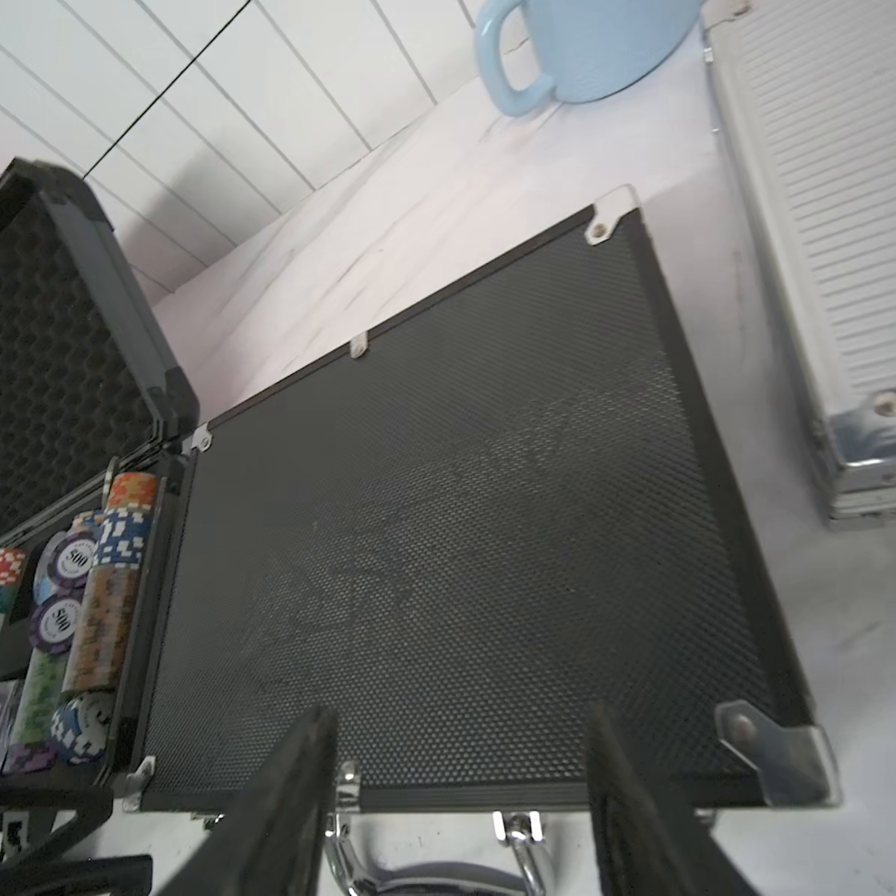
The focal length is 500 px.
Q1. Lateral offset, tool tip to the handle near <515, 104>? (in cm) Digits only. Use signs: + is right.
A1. +3.2

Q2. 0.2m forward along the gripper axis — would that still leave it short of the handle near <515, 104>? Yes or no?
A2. yes

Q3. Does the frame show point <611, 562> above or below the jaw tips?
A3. above

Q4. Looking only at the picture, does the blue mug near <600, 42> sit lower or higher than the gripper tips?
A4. higher

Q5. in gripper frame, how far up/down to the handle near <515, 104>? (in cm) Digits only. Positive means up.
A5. +12.9

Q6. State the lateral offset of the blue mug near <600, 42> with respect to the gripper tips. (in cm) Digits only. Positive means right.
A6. +7.9

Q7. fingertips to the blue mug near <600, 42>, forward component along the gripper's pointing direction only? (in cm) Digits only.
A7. 30.5

